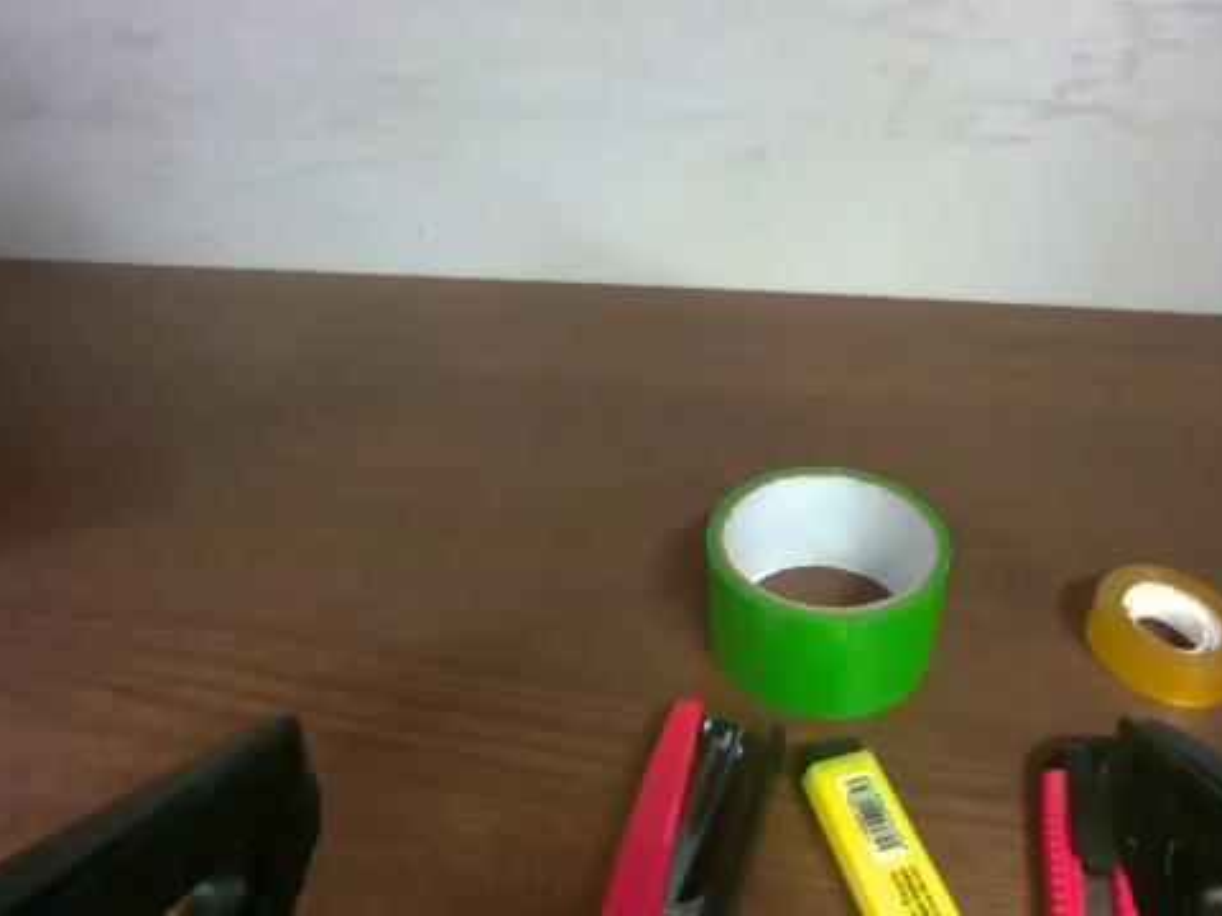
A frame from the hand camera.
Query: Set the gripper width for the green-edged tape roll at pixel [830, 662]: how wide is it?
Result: I'd put it at 3.2 inches.
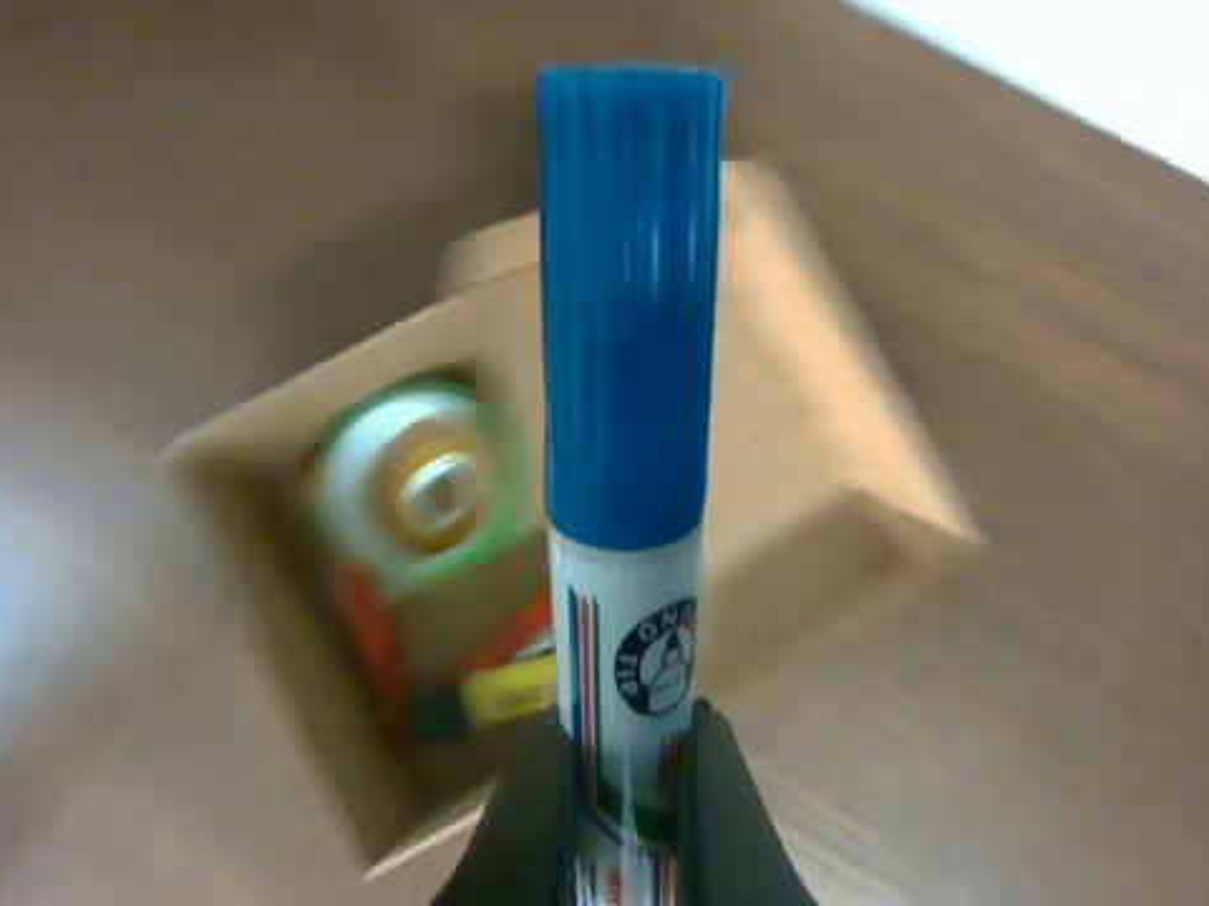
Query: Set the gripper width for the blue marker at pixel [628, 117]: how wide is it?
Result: I'd put it at 0.6 inches.
